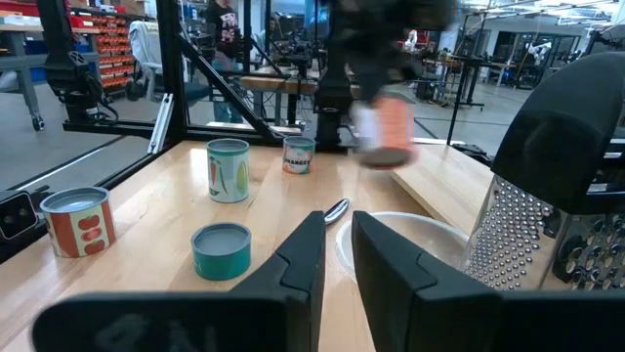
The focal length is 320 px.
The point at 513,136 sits 178 millimetres from the camera.
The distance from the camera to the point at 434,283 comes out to 60 millimetres.
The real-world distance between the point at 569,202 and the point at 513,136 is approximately 46 millimetres.
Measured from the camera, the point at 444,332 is 49 millimetres away.
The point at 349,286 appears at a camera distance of 339 millimetres.
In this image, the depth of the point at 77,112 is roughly 771 millimetres.
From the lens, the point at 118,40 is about 3811 millimetres away.
